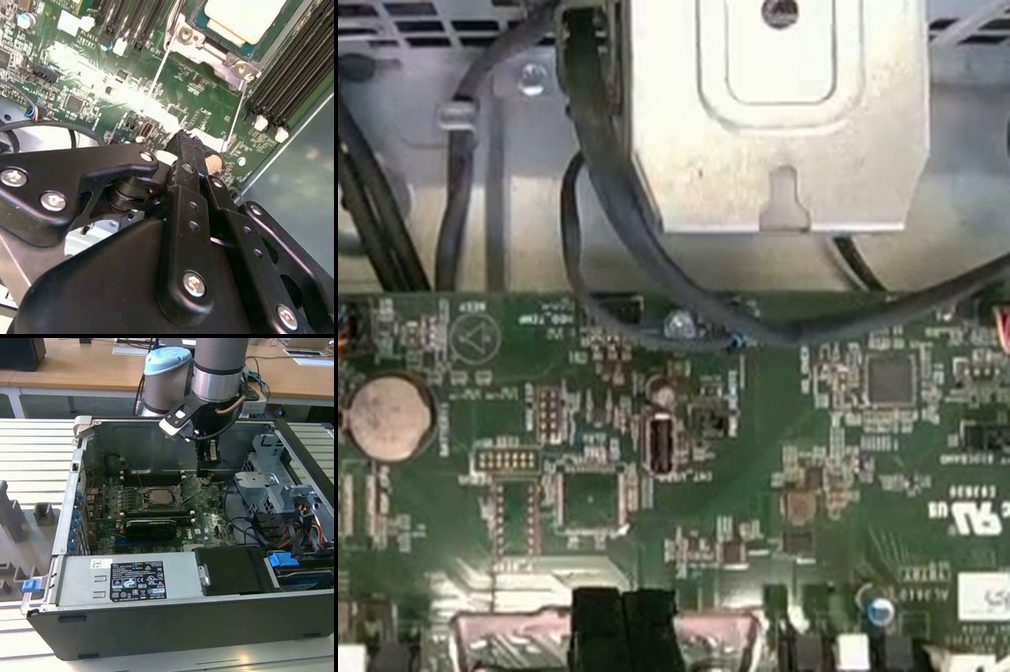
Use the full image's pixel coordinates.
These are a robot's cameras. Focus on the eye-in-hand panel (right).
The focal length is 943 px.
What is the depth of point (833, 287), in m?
0.244
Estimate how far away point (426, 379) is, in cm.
23.2
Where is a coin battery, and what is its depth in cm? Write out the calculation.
Pixel: (391, 415)
Endpoints: (358, 383), (422, 447)
Size in the image = √((422 − 358)² + (447 − 383)²) = 91 px
Real size ≈ 2.2 cm
Depth = focal length × real size / size in the image = 943 × 2.2 / 91 = 22.8 cm
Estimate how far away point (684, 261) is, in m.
0.244
